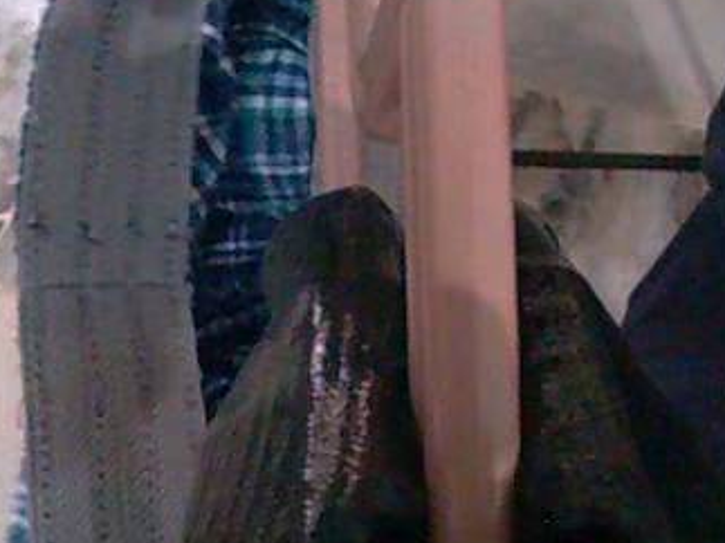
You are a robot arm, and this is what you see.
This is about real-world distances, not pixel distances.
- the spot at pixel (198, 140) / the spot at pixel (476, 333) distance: 10.5 cm
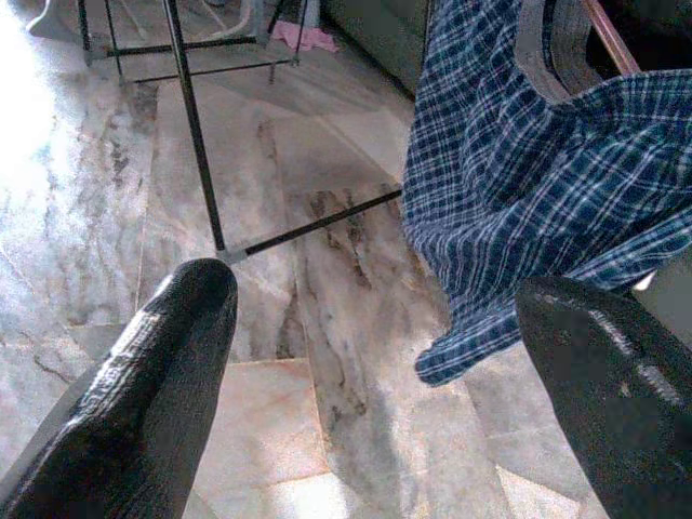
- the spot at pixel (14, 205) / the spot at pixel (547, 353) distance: 105.1 cm
